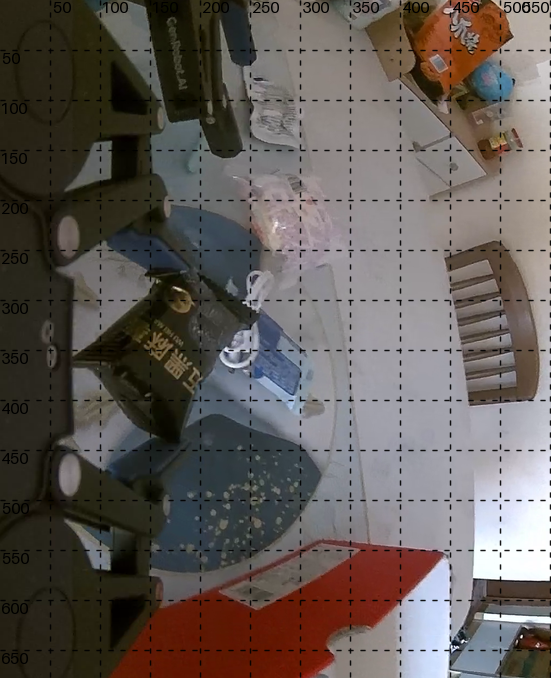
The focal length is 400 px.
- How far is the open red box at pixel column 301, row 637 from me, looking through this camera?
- From the lens, the open red box at pixel column 301, row 637 is about 15.4 centimeters away.
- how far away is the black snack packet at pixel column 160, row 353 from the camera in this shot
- The camera is separated from the black snack packet at pixel column 160, row 353 by 12.1 centimeters.
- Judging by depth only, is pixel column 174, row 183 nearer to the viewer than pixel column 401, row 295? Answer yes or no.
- Yes
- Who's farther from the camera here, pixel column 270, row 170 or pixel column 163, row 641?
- Seen from the camera, of pixel column 270, row 170 and pixel column 163, row 641 the further one is pixel column 270, row 170.
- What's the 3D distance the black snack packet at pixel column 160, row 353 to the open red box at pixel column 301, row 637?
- As the crow flies, the black snack packet at pixel column 160, row 353 to the open red box at pixel column 301, row 637 is 14.8 centimeters.
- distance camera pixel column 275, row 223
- From the lens, pixel column 275, row 223 is about 28.4 centimeters away.
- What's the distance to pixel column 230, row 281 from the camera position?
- Pixel column 230, row 281 appears at a camera distance of 26.8 centimeters.
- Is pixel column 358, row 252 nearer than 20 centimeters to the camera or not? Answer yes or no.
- No
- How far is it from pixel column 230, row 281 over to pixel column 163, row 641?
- The distance from pixel column 230, row 281 to pixel column 163, row 641 is 22.1 centimeters.
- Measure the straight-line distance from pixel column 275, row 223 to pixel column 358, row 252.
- The Euclidean distance from pixel column 275, row 223 to pixel column 358, row 252 measures 15.3 centimeters.
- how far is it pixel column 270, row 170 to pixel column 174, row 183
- A string stretched from pixel column 270, row 170 to pixel column 174, row 183 would measure 10.9 centimeters.
